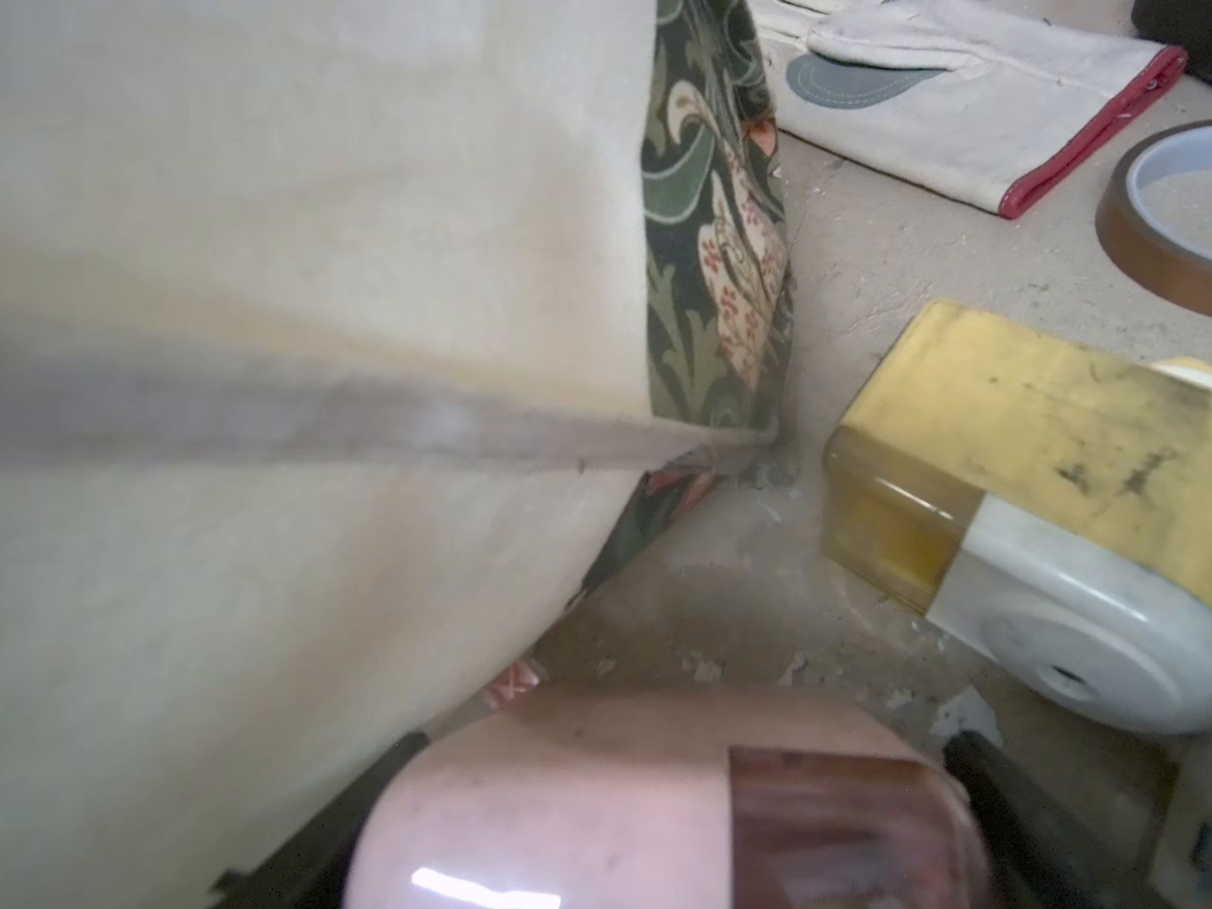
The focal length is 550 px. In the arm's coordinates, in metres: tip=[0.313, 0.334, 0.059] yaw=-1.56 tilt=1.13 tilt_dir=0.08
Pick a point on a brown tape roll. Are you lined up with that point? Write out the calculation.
Brown tape roll: at (1209, 285)
Where the gripper would land if it went straight down: (720, 807)
Error right in the picture ≈ 0.164 m
Error up in the picture ≈ 0.131 m
Picture right, in the arm's axes = (cos(yaw), sin(yaw)) = (cos(-1.56), sin(-1.56)) = (0.011, -1.000)
Picture up, in the arm's axes = (-sin(yaw), cos(yaw)) = (1.000, 0.011)
Move = error right × picture right + error up × picture up = 0.164 × (0.011, -1.000) + 0.131 × (1.000, 0.011) = (0.133, -0.163) m
New position = tip + move = (0.313, 0.334) + (0.133, -0.163) = (0.446, 0.171) m
Distance to move = √(0.133² + (-0.163)²) = 0.210 m
Lined up (within 0.02 m)? 0.210 ≥ 0.02, so no
